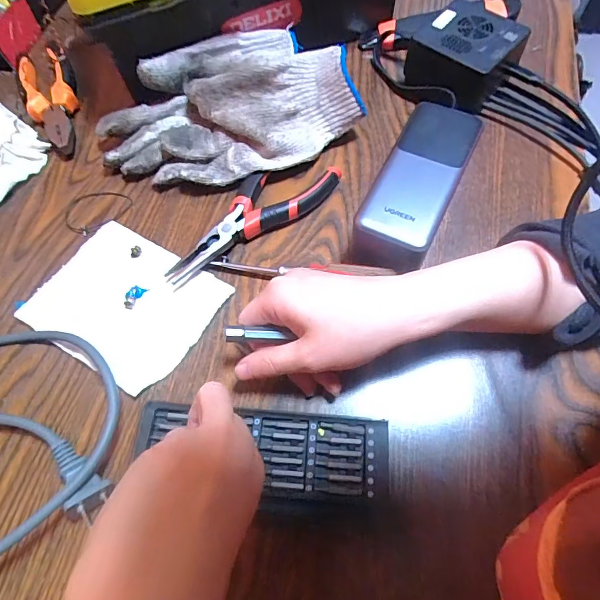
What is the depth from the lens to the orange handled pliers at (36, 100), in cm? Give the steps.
Opposite edges: (25, 54), (69, 155)
Actual size parallel to the image plane: about 10.2 cm
Apparent size = sqrt((69 - 25)^2 + (155 - 54)^2) = 110 px
Focal length: about 410 px
Depth = focal length * actual size / apparent size = 410 * 10.2 / 110 = 38.0 cm
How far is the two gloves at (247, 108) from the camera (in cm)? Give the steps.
Opposite edges: (96, 134), (347, 63)
Actual size parallel to the image plane: about 22.4 cm
Apparent size = sqrt((347 - 96)^2 + (134 - 63)^2) = 261 px
Depth = focal length * actual size / apparent size = 410 * 22.4 / 261 = 35.2 cm
